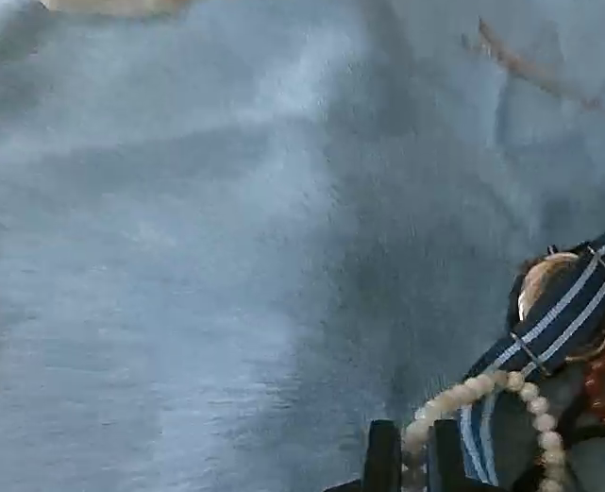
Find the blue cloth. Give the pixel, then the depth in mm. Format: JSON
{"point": [137, 242], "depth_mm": 171}
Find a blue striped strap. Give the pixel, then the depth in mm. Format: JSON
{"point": [571, 308], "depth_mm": 169}
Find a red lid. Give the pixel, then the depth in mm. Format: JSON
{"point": null, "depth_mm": null}
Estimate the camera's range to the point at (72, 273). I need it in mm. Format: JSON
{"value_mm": 162}
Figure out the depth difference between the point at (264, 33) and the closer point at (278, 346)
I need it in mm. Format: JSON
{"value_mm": 76}
